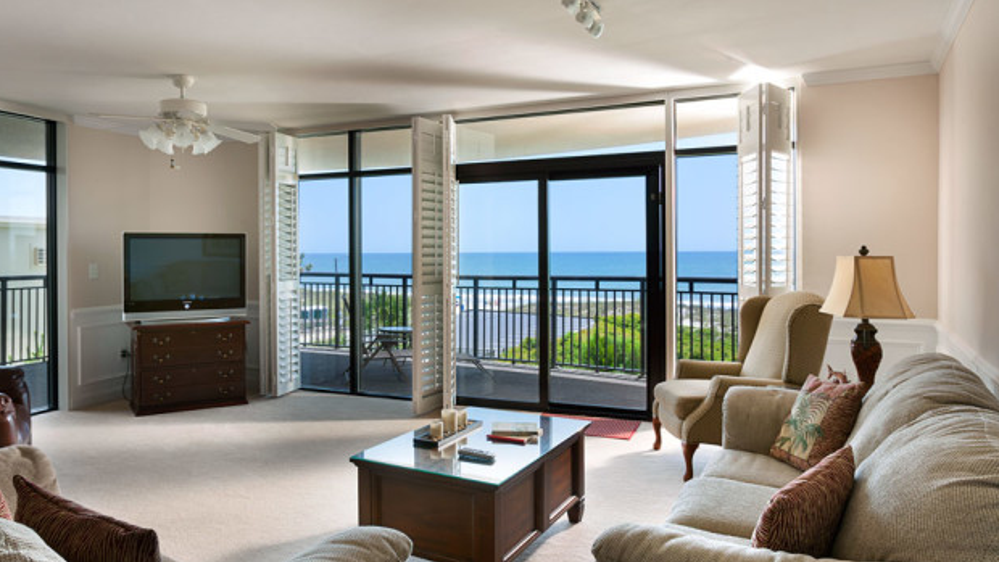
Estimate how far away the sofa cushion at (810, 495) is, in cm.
158.5
